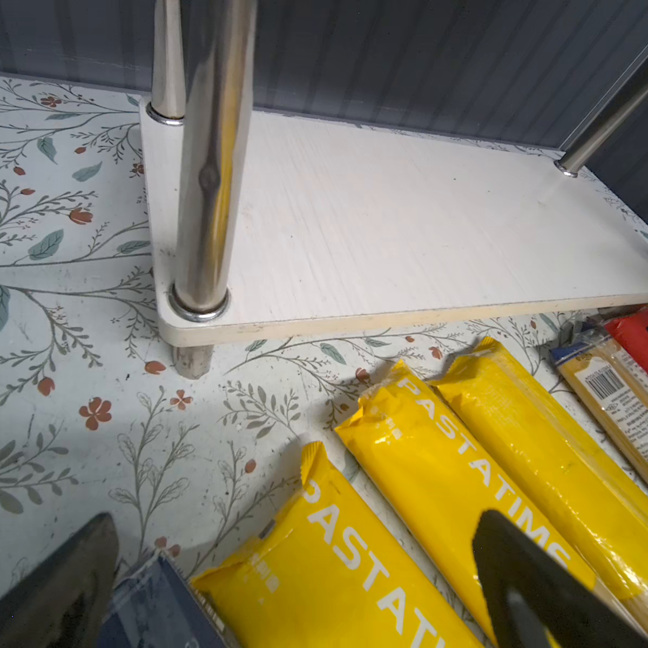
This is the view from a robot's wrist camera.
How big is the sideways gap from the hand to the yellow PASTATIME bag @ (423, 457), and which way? 7.6 cm to the right
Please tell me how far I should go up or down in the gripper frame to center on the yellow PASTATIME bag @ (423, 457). 7.3 cm down
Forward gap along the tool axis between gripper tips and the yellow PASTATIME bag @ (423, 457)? 9.5 cm
